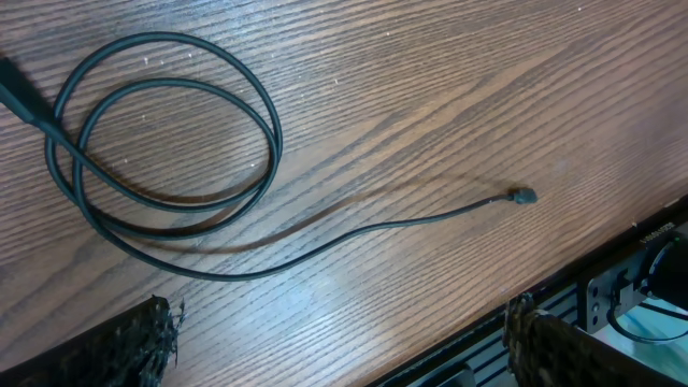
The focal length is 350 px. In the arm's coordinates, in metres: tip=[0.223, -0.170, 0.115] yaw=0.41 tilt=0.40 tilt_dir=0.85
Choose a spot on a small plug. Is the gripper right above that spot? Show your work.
Small plug: pixel (525, 196)
Where the gripper would land: (268, 193)
Gap right in the picture ~ 0.202 m
Gap up in the picture ~ -0.020 m
Picture right, in the arm's axes = (cos(yaw), sin(yaw)) = (cos(0.41), sin(0.41)) = (0.917, 0.399)
Picture up, in the arm's axes = (-sin(yaw), cos(yaw)) = (-0.399, 0.917)
Move = gap right * picture right + gap up * picture up = 0.202 * (0.917, 0.399) + (-0.020) * (-0.399, 0.917) = (0.193, 0.062) m
Target = tip + move = (0.223, -0.170) + (0.193, 0.062) = (0.416, -0.108) m
Distance to move = sqrt(0.193**2 + 0.062**2) = 0.203 m
Lined up (within 0.02 m)? 0.203 >= 0.02, so no
